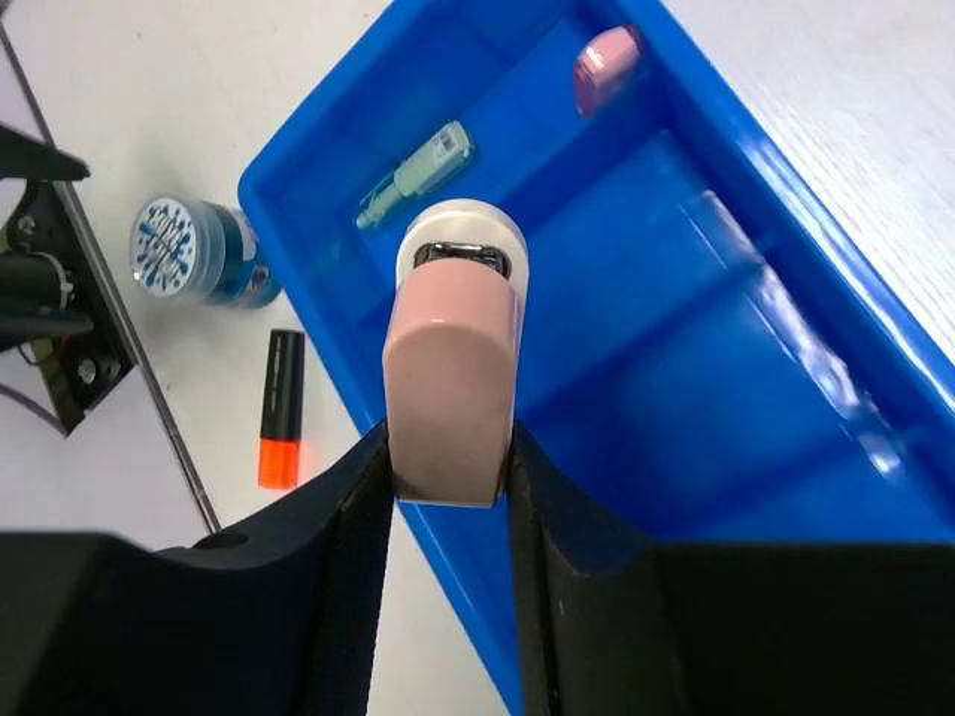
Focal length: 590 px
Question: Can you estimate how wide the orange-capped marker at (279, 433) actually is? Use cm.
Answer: The width of the orange-capped marker at (279, 433) is 2.5 cm.

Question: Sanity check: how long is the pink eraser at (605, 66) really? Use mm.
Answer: The true length of the pink eraser at (605, 66), not its pixel size, is 31 mm.

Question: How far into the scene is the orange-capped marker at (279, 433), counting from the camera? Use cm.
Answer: The camera is separated from the orange-capped marker at (279, 433) by 38.0 cm.

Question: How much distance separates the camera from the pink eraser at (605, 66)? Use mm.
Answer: Along the camera's viewing axis, the pink eraser at (605, 66) is 210 mm out.

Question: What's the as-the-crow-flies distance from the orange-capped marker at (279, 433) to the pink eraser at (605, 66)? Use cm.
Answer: The distance of the orange-capped marker at (279, 433) from the pink eraser at (605, 66) is about 28.7 cm.

